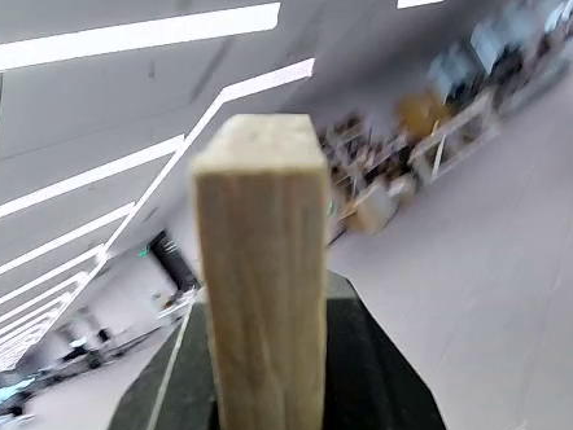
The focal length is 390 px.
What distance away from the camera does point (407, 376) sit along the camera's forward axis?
0.217 feet

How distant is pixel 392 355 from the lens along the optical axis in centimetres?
6.8

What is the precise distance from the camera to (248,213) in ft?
0.189

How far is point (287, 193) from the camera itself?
5.6 centimetres

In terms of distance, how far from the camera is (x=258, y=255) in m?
0.060

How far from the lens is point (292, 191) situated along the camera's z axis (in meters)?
0.055

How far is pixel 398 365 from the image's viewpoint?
6.7cm
